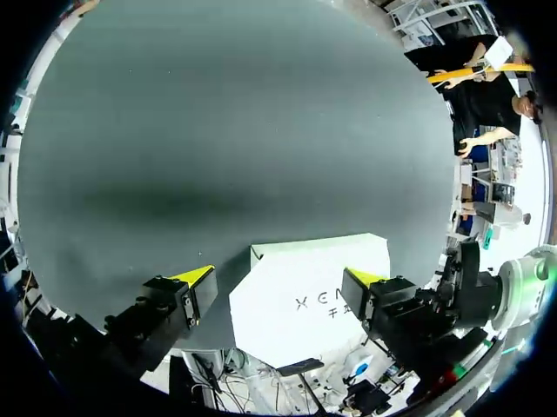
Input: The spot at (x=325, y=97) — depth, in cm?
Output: Maybe 22.3 centimeters.
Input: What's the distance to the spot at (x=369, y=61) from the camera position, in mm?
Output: 246 millimeters.
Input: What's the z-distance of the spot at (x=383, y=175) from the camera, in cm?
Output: Close to 27.8 centimeters.
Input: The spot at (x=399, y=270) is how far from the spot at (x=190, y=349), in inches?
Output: They're about 18.1 inches apart.
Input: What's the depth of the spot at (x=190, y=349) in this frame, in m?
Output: Close to 0.203 meters.
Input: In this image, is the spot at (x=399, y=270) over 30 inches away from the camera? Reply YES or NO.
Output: NO
